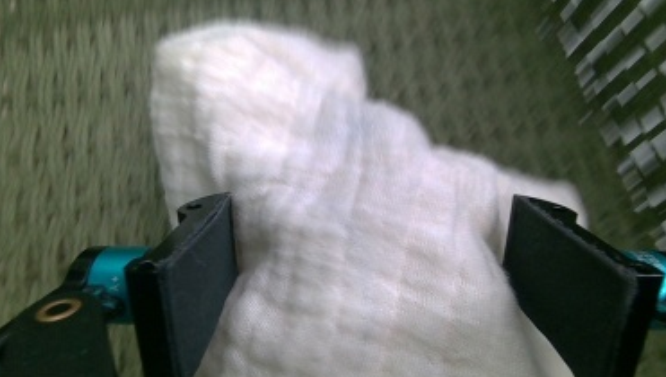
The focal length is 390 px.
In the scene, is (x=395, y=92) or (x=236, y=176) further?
(x=395, y=92)

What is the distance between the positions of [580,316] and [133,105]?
0.166 metres

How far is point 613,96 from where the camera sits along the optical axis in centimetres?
15.9

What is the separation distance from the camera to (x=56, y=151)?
15.1 cm

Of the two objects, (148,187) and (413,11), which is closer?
(148,187)

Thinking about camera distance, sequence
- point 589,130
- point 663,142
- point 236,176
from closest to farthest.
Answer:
point 236,176 → point 663,142 → point 589,130

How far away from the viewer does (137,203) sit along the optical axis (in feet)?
0.476

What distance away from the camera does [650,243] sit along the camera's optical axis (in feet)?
0.486

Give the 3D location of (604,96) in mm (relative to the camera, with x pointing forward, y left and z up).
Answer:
(163, -113, 39)

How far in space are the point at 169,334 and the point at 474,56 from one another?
163 millimetres

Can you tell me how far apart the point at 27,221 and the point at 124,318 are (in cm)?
9.9

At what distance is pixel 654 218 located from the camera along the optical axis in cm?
14.9

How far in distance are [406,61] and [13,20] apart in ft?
0.568

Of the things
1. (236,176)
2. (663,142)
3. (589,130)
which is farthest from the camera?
(589,130)

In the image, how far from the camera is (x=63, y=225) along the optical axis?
0.142m

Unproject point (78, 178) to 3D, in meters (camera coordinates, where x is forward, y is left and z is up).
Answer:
(0.148, 0.098, 0.004)

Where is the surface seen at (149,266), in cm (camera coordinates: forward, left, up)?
(6.6, 3.1, -1.3)

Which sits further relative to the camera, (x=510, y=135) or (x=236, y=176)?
(x=510, y=135)

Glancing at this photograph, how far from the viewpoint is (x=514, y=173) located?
0.155 m

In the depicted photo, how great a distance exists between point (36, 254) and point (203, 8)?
122 millimetres

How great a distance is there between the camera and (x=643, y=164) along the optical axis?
0.151 m

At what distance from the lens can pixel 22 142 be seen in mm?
152

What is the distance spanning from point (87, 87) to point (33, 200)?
0.050 metres
